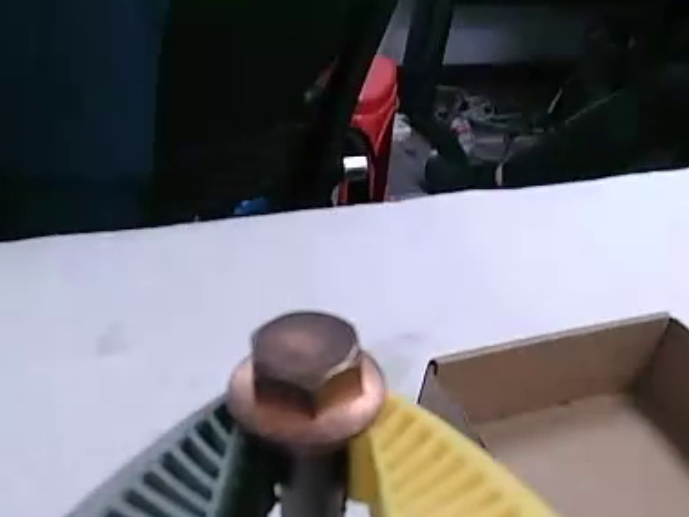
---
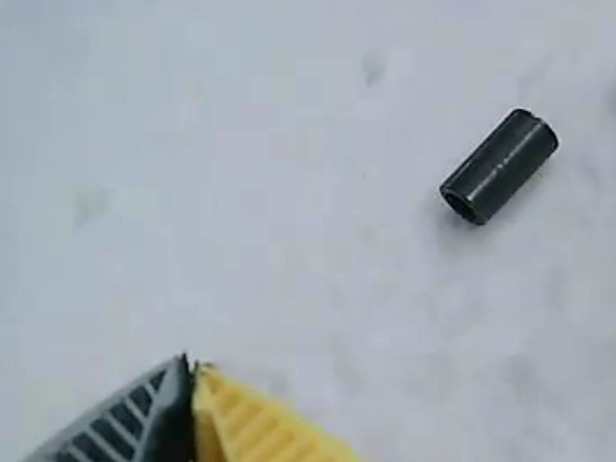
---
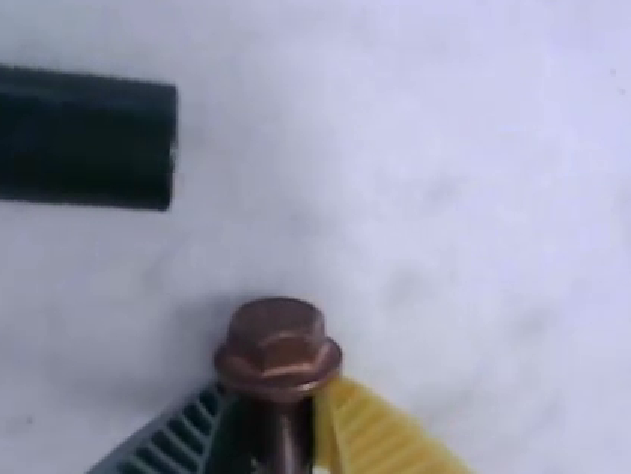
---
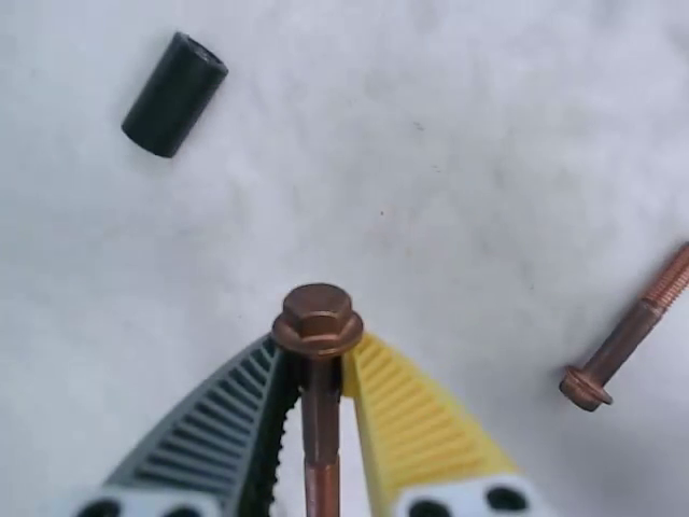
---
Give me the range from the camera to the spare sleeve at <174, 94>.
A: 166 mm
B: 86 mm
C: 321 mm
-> A: 166 mm
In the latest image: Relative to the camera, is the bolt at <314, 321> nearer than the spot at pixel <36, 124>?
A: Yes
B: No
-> A: Yes
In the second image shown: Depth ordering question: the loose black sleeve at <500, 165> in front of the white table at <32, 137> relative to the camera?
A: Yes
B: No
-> A: Yes
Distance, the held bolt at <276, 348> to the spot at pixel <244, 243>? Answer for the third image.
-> 26 mm
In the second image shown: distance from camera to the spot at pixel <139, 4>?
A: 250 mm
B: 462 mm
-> B: 462 mm
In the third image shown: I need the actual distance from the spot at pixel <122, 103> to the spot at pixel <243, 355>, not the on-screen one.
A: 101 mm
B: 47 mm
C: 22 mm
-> B: 47 mm
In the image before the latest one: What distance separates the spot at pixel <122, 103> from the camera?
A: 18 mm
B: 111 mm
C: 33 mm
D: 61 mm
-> B: 111 mm
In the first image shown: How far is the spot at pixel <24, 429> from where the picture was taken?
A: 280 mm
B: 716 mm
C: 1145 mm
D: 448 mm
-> D: 448 mm
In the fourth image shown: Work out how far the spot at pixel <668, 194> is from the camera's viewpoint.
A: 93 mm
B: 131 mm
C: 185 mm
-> C: 185 mm
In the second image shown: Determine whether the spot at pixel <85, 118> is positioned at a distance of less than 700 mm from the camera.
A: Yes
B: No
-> A: Yes
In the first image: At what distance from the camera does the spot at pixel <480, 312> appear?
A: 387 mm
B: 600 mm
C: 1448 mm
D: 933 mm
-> B: 600 mm
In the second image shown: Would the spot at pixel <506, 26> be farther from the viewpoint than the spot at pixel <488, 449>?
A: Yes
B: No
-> A: Yes
